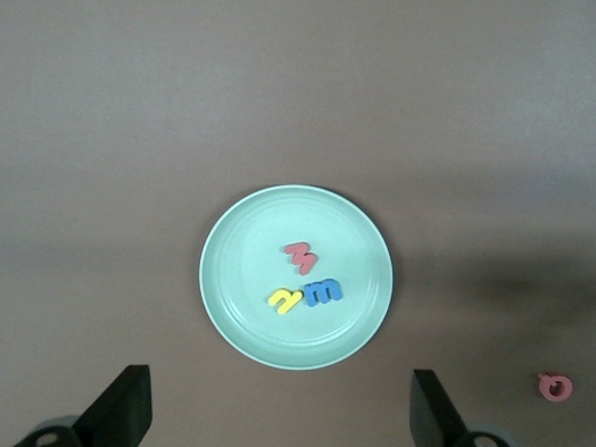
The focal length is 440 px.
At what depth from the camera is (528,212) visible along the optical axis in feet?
1.477

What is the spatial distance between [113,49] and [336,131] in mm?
239

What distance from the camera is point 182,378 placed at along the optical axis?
516mm

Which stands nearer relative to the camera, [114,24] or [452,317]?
[114,24]

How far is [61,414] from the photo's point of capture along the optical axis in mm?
537

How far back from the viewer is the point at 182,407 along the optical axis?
1.719 ft

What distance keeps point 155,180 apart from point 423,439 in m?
0.402

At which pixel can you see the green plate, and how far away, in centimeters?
[233, 322], 48.4 centimeters

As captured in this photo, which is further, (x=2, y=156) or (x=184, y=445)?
(x=184, y=445)

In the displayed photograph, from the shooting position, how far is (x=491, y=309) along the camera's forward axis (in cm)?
47.4

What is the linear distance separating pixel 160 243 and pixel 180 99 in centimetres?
15.5

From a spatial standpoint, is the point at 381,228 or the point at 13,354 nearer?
the point at 381,228

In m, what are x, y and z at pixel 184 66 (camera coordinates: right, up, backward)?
(-0.113, 0.158, -0.445)

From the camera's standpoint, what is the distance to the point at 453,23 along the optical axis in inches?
16.53

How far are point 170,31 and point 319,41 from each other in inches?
5.84

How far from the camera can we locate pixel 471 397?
497 millimetres

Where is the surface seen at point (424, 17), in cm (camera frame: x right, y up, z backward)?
(12.3, 19.9, -42.1)

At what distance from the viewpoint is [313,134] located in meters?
0.450
